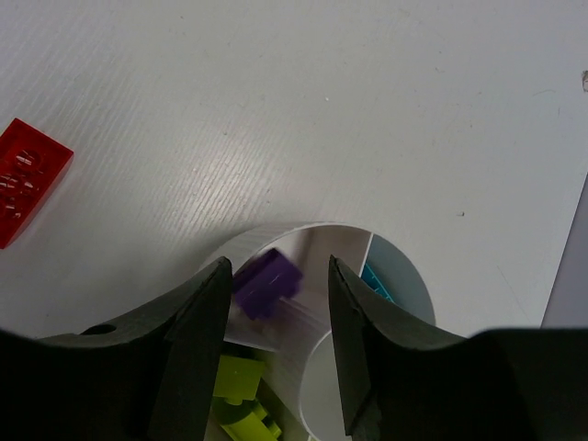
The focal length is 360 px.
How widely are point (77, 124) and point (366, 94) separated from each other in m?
0.220

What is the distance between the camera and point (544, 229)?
0.408 meters

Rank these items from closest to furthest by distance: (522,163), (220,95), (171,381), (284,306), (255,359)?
(171,381) < (255,359) < (284,306) < (220,95) < (522,163)

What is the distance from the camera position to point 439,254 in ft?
1.131

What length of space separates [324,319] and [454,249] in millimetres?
231

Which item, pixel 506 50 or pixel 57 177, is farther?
pixel 506 50

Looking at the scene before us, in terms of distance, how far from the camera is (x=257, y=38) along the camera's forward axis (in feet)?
0.877

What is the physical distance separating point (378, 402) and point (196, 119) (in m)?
0.229

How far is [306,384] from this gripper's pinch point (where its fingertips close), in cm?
5.7

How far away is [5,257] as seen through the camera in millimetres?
207

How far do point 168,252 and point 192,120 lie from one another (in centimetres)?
9.2

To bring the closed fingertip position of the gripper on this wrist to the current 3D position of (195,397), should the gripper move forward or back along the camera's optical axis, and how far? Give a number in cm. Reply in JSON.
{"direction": "back", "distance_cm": 5.2}

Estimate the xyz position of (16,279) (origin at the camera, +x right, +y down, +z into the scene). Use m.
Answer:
(-0.164, 0.032, 0.209)

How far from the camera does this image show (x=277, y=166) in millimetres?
276

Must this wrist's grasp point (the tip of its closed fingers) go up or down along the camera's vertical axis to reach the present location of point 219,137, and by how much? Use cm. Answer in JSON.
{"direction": "up", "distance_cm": 8.0}

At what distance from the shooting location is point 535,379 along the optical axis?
0.103 ft

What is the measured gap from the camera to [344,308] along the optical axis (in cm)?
10.3

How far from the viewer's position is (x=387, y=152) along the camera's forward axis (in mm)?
317

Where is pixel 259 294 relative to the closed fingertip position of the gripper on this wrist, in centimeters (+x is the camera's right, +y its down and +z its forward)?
(-1.2, 1.9, 3.7)

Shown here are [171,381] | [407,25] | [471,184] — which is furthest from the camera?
[471,184]

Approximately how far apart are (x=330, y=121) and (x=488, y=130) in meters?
0.188

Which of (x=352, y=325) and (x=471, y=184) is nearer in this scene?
(x=352, y=325)

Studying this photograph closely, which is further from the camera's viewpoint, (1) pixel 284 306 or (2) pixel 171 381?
(1) pixel 284 306

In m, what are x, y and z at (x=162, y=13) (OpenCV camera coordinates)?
(-0.089, -0.143, 0.240)

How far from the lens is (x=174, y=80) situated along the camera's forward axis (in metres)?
0.244

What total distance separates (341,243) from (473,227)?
0.708ft

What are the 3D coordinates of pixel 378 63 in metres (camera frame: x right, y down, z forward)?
(0.073, -0.141, 0.312)
